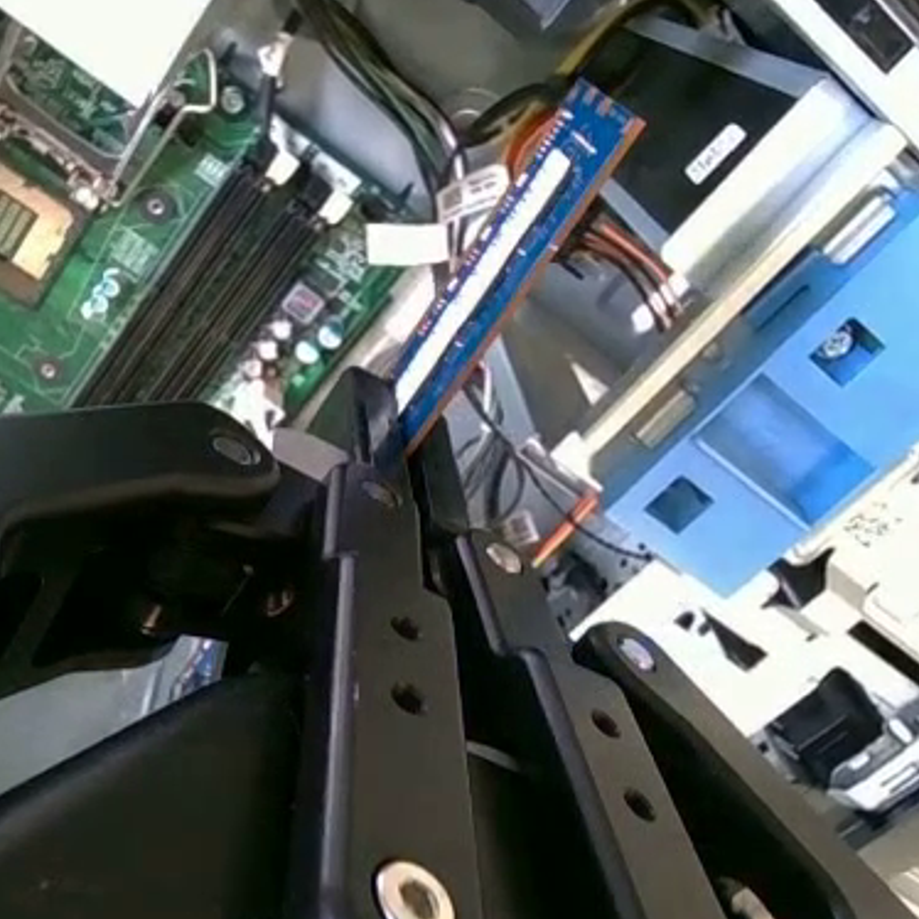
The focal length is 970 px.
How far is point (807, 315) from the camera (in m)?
0.18
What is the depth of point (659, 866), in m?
0.08
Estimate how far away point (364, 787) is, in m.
0.07
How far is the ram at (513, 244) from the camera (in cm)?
13.3
